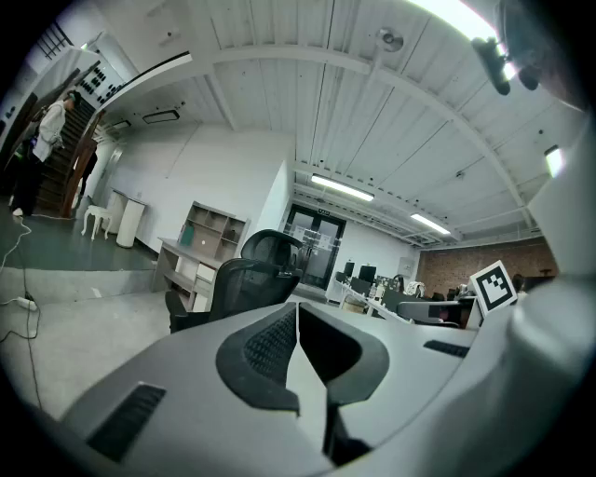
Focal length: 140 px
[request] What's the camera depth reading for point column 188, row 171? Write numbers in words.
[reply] one hundred eighty-nine centimetres
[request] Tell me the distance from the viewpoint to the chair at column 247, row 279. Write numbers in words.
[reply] fifty-three centimetres
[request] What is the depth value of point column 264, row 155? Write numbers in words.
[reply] one hundred ninety-six centimetres
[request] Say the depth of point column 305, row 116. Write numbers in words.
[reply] one hundred sixty-seven centimetres
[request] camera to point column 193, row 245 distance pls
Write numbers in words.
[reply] one hundred seventy-three centimetres
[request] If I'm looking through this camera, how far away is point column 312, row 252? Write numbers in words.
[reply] four hundred sixty-one centimetres
